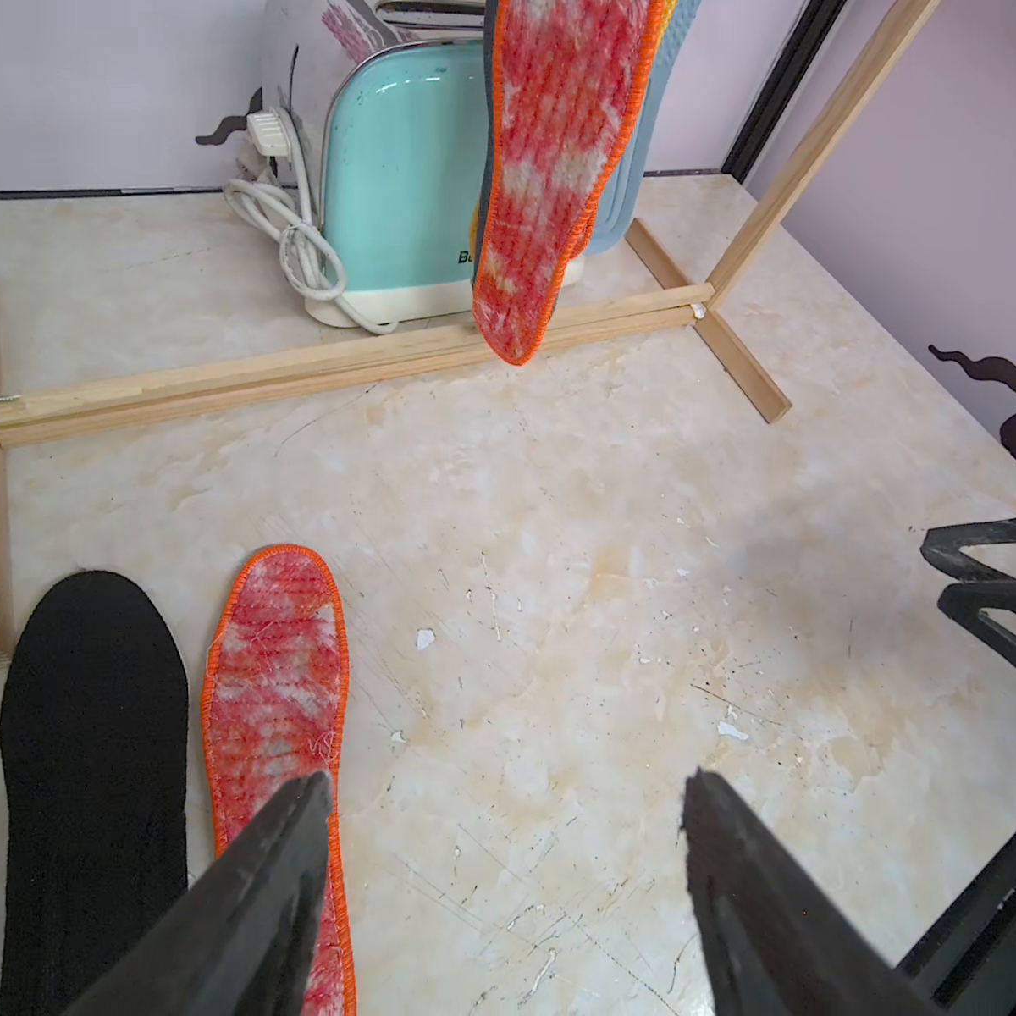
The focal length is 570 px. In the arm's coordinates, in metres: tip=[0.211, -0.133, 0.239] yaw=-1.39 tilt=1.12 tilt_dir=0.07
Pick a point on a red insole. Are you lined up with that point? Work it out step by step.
Red insole: at (276, 687)
Going straight down, the gripper lands at: (393, 890)
Gap right in the image ≈ -0.073 m
Gap up in the image ≈ 0.085 m
Image right, in the arm's axes = (cos(yaw), sin(yaw)) = (cos(-1.39), sin(-1.39)) = (0.180, -0.984)
Image up, in the arm's axes = (-sin(yaw), cos(yaw)) = (0.984, 0.180)
Move = gap right * image right + gap up * image up = -0.073 * (0.180, -0.984) + 0.085 * (0.984, 0.180) = (0.071, 0.087) m
Goal = tip + move = (0.211, -0.133) + (0.071, 0.087) = (0.282, -0.046) m
Length of the move = sqrt(0.071^2 + 0.087^2) = 0.112 m
Lined up (within 0.02 m)? 0.112 >= 0.02, so no
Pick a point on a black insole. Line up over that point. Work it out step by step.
Black insole: at (90, 747)
Going straight down, the gripper lands at: (393, 890)
Gap right in the image ≈ -0.151 m
Gap up in the image ≈ 0.052 m
Image right, in the arm's axes = (cos(yaw), sin(yaw)) = (cos(-1.39), sin(-1.39)) = (0.180, -0.984)
Image up, in the arm's axes = (-sin(yaw), cos(yaw)) = (0.984, 0.180)
Move = gap right * image right + gap up * image up = -0.151 * (0.180, -0.984) + 0.052 * (0.984, 0.180) = (0.024, 0.158) m
Goal = tip + move = (0.211, -0.133) + (0.024, 0.158) = (0.235, 0.025) m
Length of the move = sqrt(0.024^2 + 0.158^2) = 0.160 m
Lined up before the move (within 0.02 m)? 0.160 >= 0.02, so no
